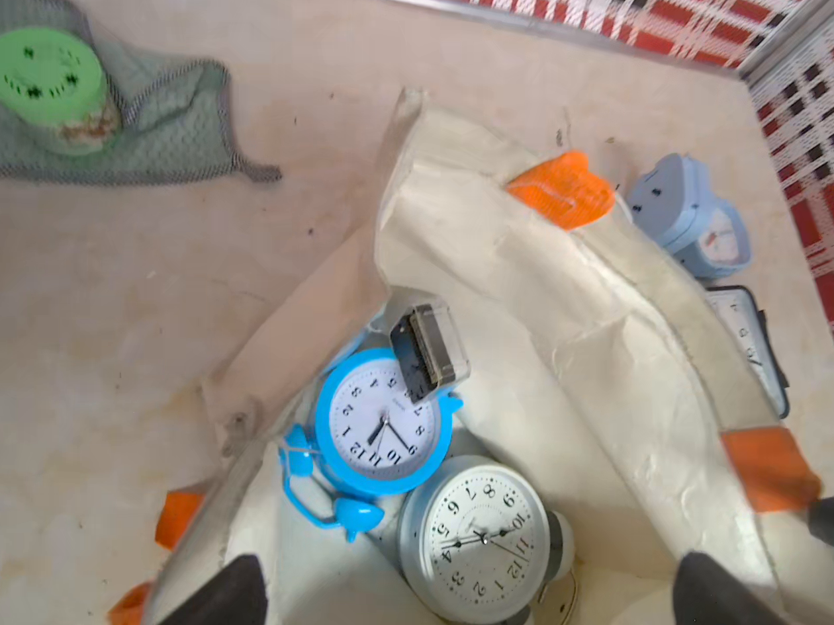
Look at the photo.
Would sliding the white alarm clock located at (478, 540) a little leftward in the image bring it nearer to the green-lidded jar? yes
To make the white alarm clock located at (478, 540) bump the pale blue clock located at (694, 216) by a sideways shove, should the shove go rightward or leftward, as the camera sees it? rightward
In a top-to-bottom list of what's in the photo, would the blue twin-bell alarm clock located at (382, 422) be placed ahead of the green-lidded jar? no
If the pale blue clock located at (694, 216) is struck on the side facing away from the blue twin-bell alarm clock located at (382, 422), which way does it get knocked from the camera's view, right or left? left
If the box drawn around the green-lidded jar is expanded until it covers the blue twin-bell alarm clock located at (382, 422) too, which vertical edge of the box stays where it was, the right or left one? left
